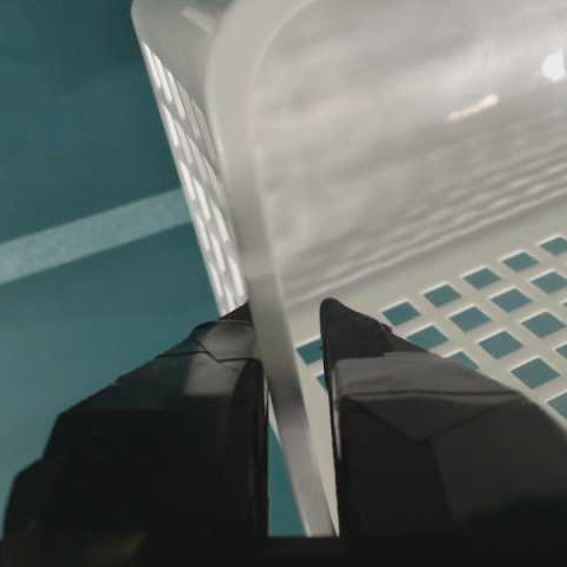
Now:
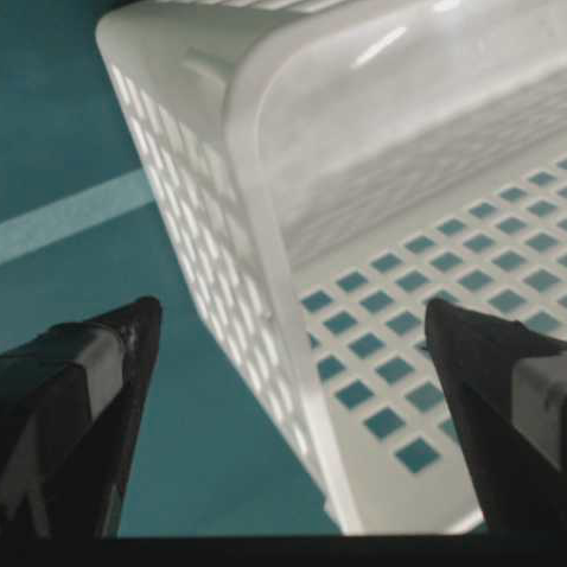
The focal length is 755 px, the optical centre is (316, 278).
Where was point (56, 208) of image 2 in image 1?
[81, 225]
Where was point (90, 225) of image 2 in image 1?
[116, 245]
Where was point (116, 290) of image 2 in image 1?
[139, 311]
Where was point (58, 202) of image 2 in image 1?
[84, 219]
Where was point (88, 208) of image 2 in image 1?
[115, 227]
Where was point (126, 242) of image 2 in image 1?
[153, 264]
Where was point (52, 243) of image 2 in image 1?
[75, 261]
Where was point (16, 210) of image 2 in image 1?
[38, 225]
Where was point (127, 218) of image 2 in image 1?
[155, 240]
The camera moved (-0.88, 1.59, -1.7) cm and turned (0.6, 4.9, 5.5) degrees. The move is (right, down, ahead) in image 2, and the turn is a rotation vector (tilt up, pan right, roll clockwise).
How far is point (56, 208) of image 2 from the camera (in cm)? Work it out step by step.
In image 1: (81, 225)
Lens distortion: small
Corrected for the turn = (81, 225) rotated by (-0.6, -4.9, -5.5) degrees = (4, 258)
Shift in x = 4 - 56 = -52 px
Pixels from centre = 4 - 316 = -312 px
Depth = (focal length * move right - pixels from centre * move ahead) / shift = (755 * (-0.88) - (-312) * (-1.7)) / (-52) = (-664.4 - 530.4) / (-52) = -1194.8 / (-52) = 23.0 cm
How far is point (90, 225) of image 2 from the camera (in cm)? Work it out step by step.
In image 1: (116, 245)
Lens distortion: small
Corrected for the turn = (116, 245) rotated by (-0.6, -4.9, -5.5) degrees = (43, 275)
Shift in y = 275 - 225 = 50 px
Pixels from centre = 275 - 278 = -3 px
Depth = (focal length * move down - pixels from centre * move ahead) / shift = (755 * 1.59 - (-3) * (-1.7)) / 50 = (1200.45 - 5.1) / 50 = 1195.35 / 50 = 23.9 cm
